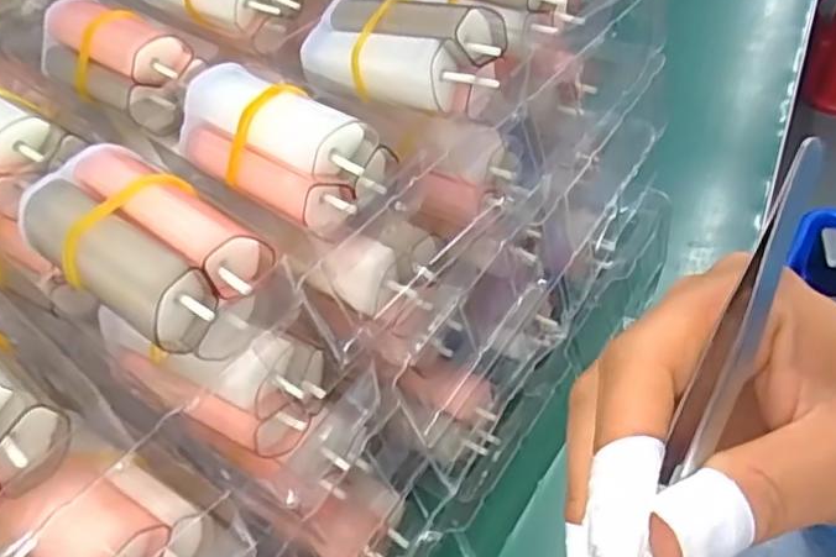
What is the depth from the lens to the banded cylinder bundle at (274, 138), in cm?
20.4
